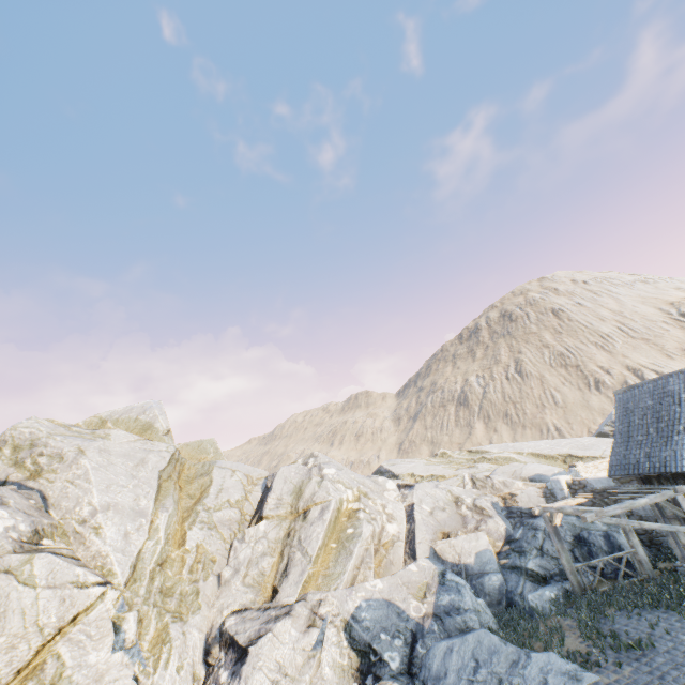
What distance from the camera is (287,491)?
55.7ft

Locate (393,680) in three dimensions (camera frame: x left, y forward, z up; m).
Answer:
(-1.37, 9.24, -9.11)

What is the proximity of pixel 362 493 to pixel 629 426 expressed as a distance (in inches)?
462

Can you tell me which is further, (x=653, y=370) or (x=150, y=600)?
(x=653, y=370)

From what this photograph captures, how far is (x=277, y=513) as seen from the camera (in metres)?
16.0

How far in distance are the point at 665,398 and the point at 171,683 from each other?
1911cm

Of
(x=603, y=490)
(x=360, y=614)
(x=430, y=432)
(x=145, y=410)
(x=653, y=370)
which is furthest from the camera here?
(x=430, y=432)

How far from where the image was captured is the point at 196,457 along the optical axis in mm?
23812

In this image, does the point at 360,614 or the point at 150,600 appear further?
the point at 150,600

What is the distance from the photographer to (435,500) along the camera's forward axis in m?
18.1

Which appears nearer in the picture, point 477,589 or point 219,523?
point 477,589

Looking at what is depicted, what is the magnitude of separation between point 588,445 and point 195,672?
1224 inches

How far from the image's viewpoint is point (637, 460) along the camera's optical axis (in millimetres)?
12523

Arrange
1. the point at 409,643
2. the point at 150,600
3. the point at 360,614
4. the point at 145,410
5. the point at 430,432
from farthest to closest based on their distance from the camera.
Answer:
1. the point at 430,432
2. the point at 145,410
3. the point at 150,600
4. the point at 360,614
5. the point at 409,643

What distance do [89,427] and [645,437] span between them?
83.2 ft

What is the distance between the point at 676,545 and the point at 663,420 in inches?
166

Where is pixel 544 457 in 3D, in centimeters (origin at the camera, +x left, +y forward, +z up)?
(-1659, 2817, -946)

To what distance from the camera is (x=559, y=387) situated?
209 ft

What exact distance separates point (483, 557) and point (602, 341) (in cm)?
7057

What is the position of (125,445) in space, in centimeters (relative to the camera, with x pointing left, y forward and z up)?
(1037, 1639, -494)

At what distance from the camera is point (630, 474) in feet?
41.0

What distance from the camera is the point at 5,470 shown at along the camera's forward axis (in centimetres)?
1424

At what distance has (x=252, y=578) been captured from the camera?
13477 millimetres
